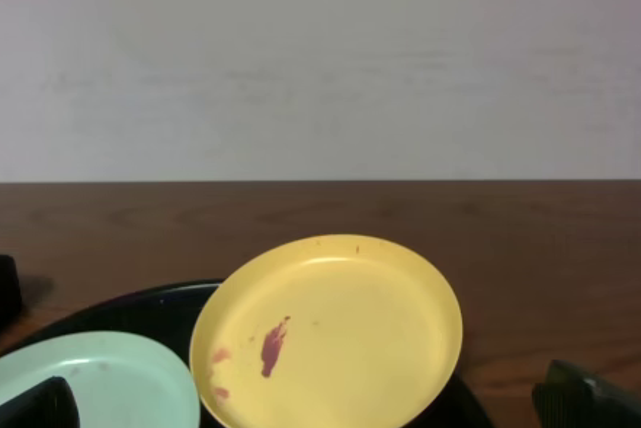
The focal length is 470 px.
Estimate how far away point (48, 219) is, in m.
0.579
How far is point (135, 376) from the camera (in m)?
0.332
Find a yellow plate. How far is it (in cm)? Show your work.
Position in the image: (329, 337)
Edges: (192, 344), (460, 344)
Apparent size = 460 - 192 = 268 px
Real size ≈ 18.0 cm
Distance = focal length × real size / apparent size = 470 × 18.0 / 268 = 31.6 cm
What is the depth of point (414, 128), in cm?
56.8
